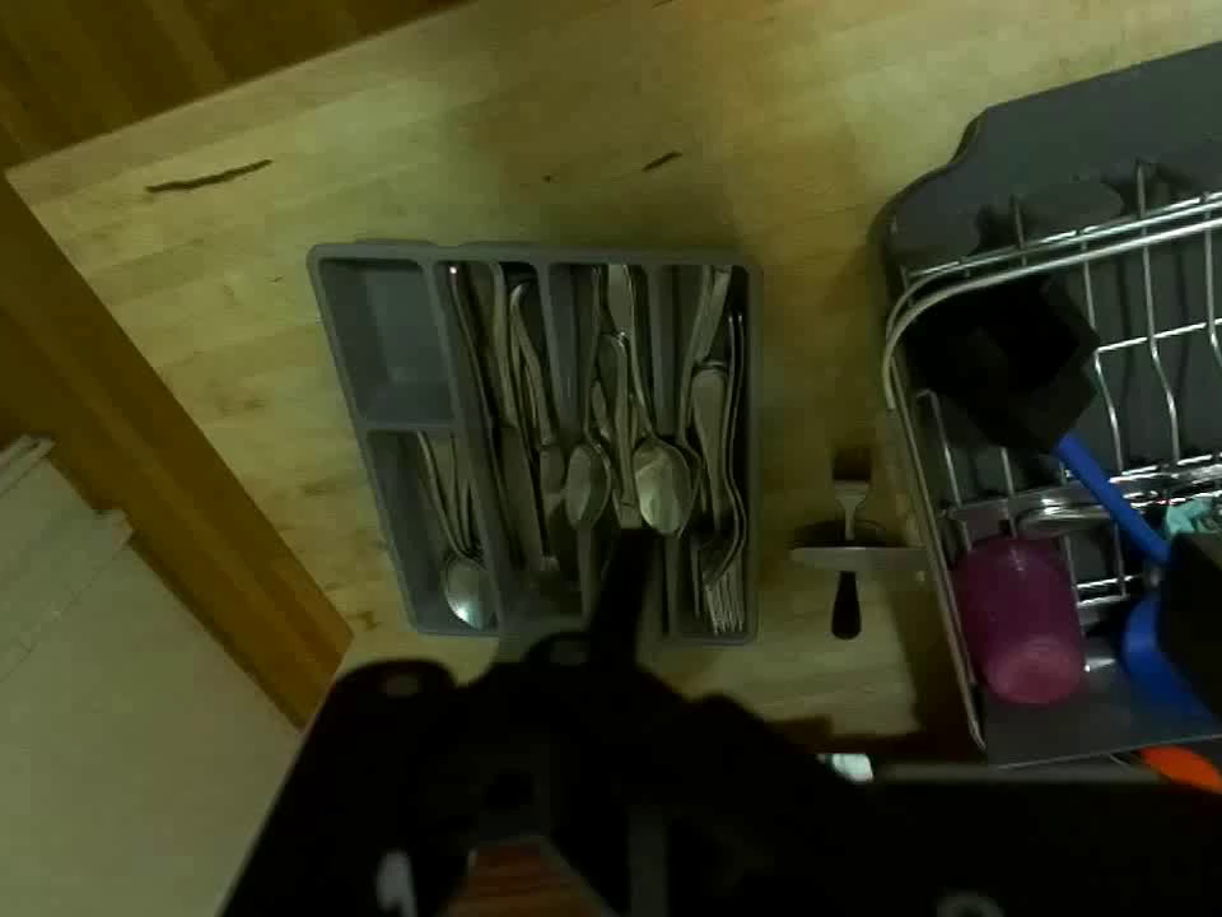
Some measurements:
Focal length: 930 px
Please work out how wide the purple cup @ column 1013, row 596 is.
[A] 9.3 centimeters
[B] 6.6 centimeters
[B]
